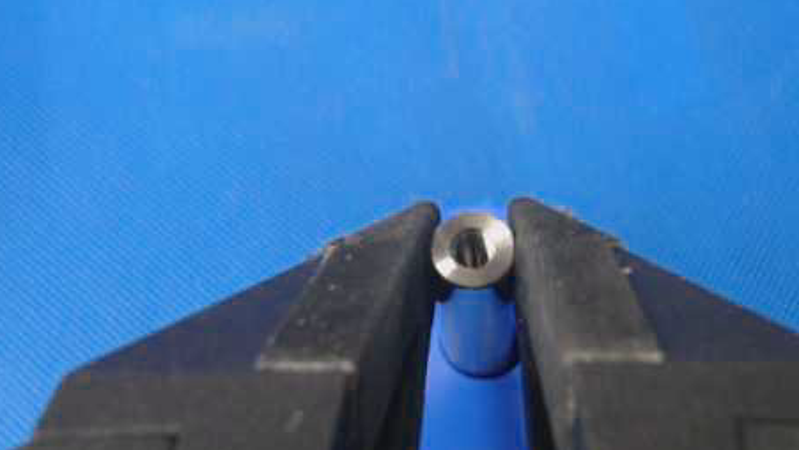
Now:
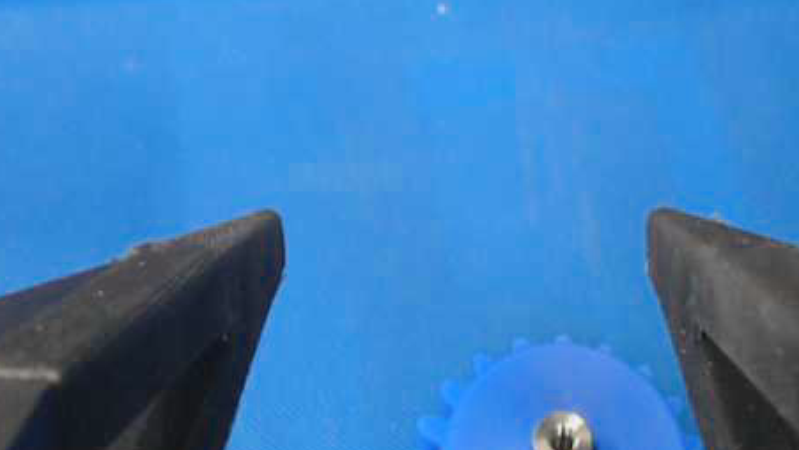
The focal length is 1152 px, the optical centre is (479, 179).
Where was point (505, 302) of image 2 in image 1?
[422, 172]
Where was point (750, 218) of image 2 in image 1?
[708, 77]
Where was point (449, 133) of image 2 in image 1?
out of view
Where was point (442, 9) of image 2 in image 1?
out of view
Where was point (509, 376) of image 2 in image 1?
hidden
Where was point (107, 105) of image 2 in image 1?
out of view
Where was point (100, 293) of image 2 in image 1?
on the gripper
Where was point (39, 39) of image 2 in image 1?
out of view
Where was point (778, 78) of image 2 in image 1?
out of view
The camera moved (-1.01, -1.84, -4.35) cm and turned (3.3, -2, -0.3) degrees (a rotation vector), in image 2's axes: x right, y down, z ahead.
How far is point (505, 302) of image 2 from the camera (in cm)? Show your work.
In image 1: (422, 172)
Lens distortion: small
With the camera's turn undone = (422, 172) rotated by (-3.3, 2, 0.3) degrees = (462, 238)
Parallax in y = 238 − 302 = -64 px
Pixels from centre = 238 − 179 = 59 px
Depth = (focal length × move down − pixels from centre × move ahead) ÷ parallax = (1152 × (-1.84) − 59 × (-4.35)) ÷ (-64) = (-2119.68 − (-256.65)) ÷ (-64) = -1863.03 ÷ (-64) = 29.1 cm
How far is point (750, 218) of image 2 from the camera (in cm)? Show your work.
In image 1: (708, 77)
Lens distortion: small
With the camera's turn undone = (708, 77) rotated by (-3.3, 2, 0.3) degrees = (750, 144)
Parallax in y = 144 − 218 = -74 px
Pixels from centre = 144 − 179 = -35 px
Depth = (focal length × move down − pixels from centre × move ahead) ÷ parallax = (1152 × (-1.84) − (-35) × (-4.35)) ÷ (-74) = (-2119.68 − 152.25) ÷ (-74) = -2271.93 ÷ (-74) = 30.7 cm
